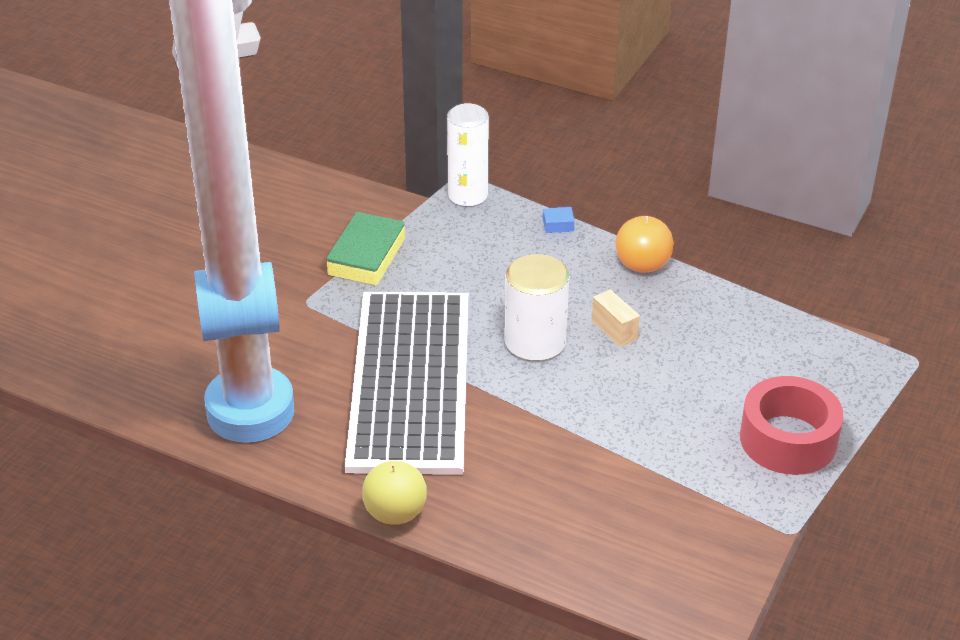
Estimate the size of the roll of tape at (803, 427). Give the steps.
True span ≈ 10.7 cm
Endpoints: (742, 417), (839, 433)
Apparent span = √((839 - 742)² + (433 - 417)²) = 98 px
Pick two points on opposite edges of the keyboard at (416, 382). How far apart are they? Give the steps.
True span ≈ 12.9 cm
Endpoints: (354, 381), (465, 384)
Apparent span = √((465 - 354)² + (384 - 381)²) = 111 px
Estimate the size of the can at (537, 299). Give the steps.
True span ≈ 12.6 cm
Endpoints: (537, 254), (537, 360)
Apparent span = 360 - 254 = 106 px
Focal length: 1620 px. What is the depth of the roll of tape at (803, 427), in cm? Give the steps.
Distance from the camera = focal length · true span / apparent span = 1620 · 10.7 / 98 = 176.9 cm
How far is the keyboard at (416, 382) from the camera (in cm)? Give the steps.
Distance from the camera = focal length · true span / apparent span = 1620 · 12.9 / 111 = 188.3 cm
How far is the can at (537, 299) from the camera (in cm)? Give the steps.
Distance from the camera = focal length · true span / apparent span = 1620 · 12.6 / 106 = 192.6 cm
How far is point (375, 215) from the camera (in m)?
2.099
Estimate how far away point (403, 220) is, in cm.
213.7
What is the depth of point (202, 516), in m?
2.756
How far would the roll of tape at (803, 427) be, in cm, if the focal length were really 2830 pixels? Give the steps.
Distance from the camera = focal length · true span / apparent span = 2830 · 10.7 / 98 = 309.0 cm
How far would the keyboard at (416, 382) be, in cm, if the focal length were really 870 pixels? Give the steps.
Distance from the camera = focal length · true span / apparent span = 870 · 12.9 / 111 = 101.1 cm
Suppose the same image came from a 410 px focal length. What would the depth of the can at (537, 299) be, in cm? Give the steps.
Distance from the camera = focal length · true span / apparent span = 410 · 12.6 / 106 = 48.7 cm
